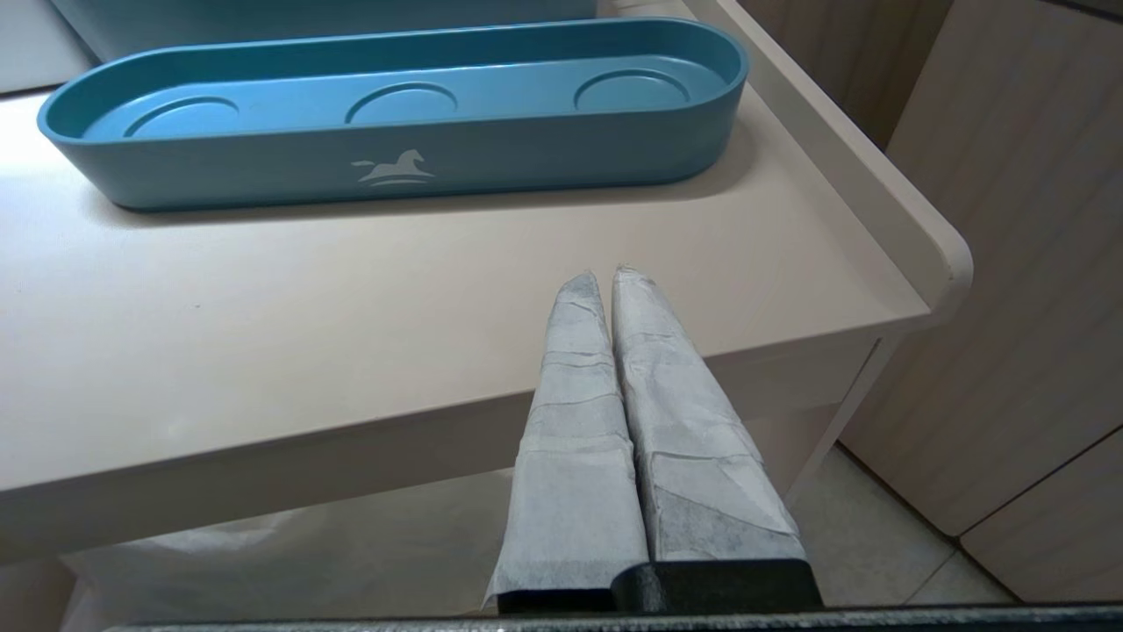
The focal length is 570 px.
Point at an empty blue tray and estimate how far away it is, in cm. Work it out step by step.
Position in the image: (264, 167)
Opposite edges: (43, 133), (740, 95)
Apparent span = sqrt((740 - 43)**2 + (133 - 95)**2) = 698 px
Real span ~ 36.2 cm
Distance from the camera = focal length * real span / apparent span = 570 * 36.2 / 698 = 29.6 cm
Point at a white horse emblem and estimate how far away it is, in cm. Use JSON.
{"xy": [394, 172], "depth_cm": 30.1}
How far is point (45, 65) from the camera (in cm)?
40.6
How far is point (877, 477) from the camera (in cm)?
99.3
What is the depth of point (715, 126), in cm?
29.4
